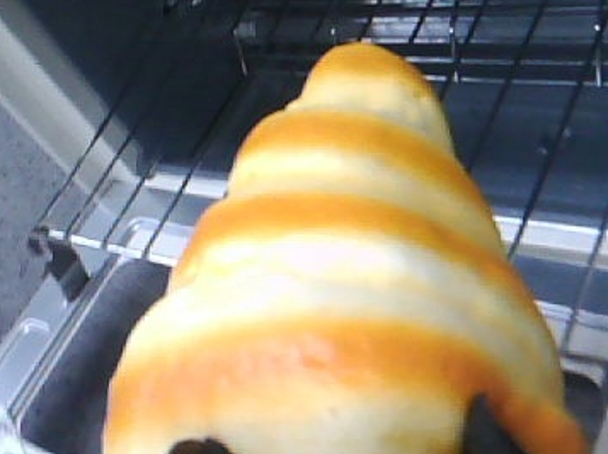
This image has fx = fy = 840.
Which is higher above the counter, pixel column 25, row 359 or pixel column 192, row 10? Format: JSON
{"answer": "pixel column 192, row 10"}
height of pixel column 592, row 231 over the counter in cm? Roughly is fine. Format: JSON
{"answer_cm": 4}
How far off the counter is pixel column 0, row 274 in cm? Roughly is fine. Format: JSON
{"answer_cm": 0}
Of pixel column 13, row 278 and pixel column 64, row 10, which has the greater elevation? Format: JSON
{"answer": "pixel column 64, row 10"}
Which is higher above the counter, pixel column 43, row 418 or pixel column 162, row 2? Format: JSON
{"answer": "pixel column 162, row 2"}
